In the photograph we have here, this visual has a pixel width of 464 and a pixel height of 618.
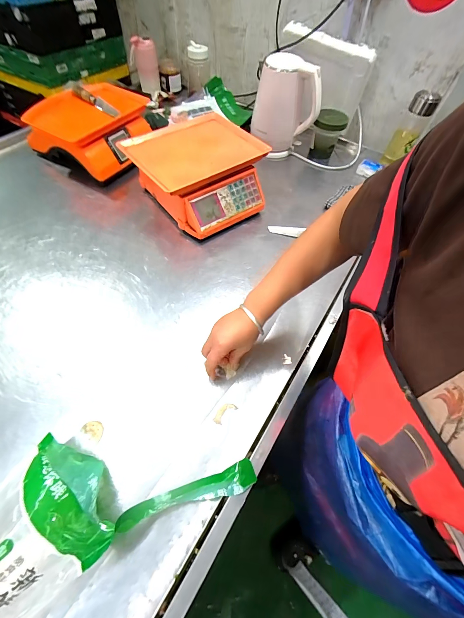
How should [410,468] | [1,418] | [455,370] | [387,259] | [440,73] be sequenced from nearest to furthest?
1. [455,370]
2. [410,468]
3. [387,259]
4. [1,418]
5. [440,73]

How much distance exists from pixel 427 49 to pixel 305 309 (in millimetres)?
713

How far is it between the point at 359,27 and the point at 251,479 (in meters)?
1.076

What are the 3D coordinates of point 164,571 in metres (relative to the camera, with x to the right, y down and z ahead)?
(-0.083, 0.322, 0.324)

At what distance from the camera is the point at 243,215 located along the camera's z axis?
66.1 centimetres

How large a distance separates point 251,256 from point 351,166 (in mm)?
474

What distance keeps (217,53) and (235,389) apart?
3.997ft

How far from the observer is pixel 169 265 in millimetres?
601

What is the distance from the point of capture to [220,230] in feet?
2.122

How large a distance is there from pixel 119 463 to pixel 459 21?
1.120 meters

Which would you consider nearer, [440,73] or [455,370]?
[455,370]

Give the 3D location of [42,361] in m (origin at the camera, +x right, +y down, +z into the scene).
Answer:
(-0.330, 0.091, 0.460)

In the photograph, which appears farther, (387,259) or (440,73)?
(440,73)

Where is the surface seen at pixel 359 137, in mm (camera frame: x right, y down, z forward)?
(410, -553, 850)

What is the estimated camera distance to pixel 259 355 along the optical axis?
0.491 metres

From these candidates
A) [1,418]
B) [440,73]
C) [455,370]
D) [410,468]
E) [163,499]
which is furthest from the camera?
[440,73]

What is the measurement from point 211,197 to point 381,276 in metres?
0.489

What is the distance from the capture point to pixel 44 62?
953mm

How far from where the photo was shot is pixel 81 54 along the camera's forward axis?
3.451ft

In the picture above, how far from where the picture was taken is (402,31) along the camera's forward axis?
62.4 centimetres

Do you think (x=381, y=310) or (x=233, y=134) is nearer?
(x=381, y=310)

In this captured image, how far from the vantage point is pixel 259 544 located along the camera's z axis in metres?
0.954

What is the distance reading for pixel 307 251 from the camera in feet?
1.218
